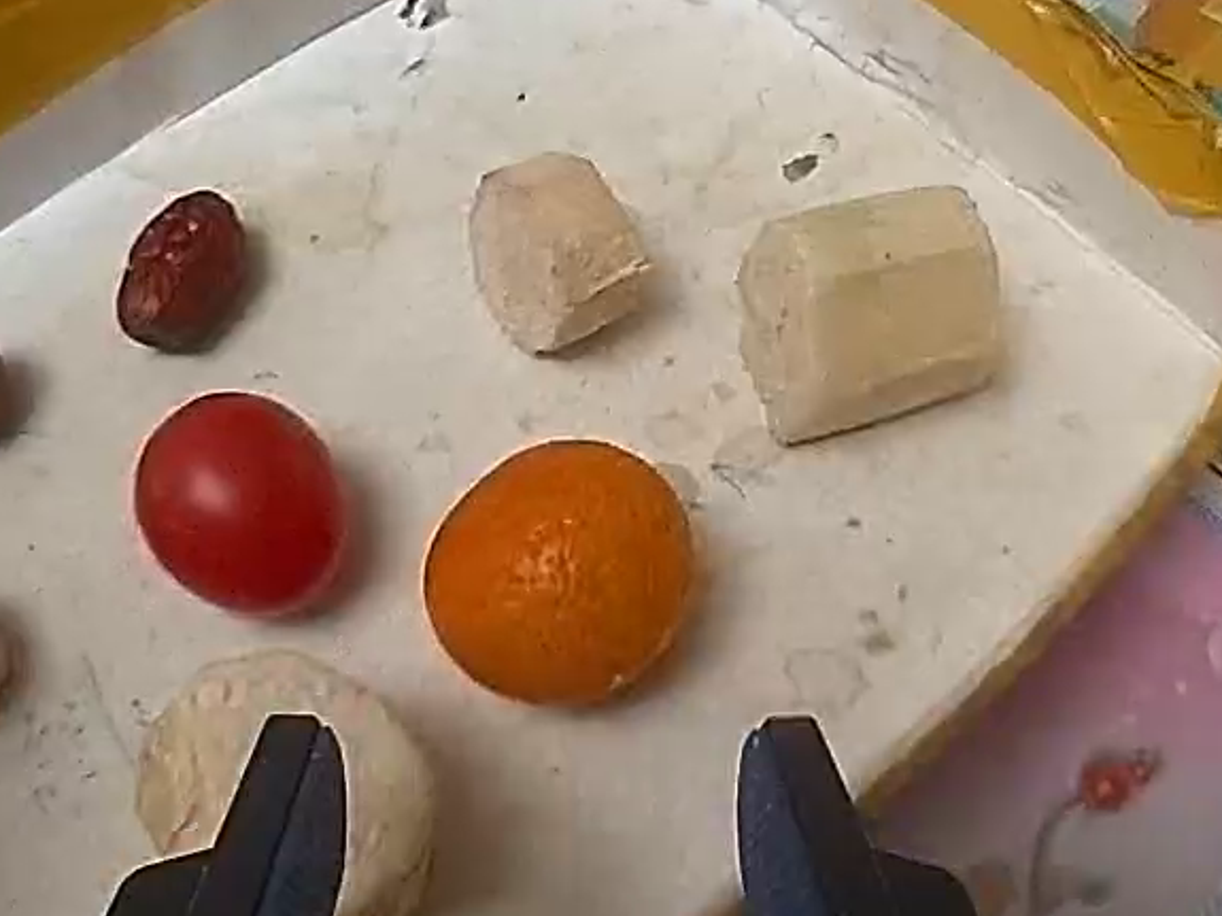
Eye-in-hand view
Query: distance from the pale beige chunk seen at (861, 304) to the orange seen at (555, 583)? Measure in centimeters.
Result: ~6.0cm.
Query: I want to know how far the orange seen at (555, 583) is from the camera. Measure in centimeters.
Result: ~15.8cm.
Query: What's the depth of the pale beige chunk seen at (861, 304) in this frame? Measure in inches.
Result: ~7.0in.
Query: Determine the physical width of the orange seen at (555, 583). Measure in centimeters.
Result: ~3.5cm.
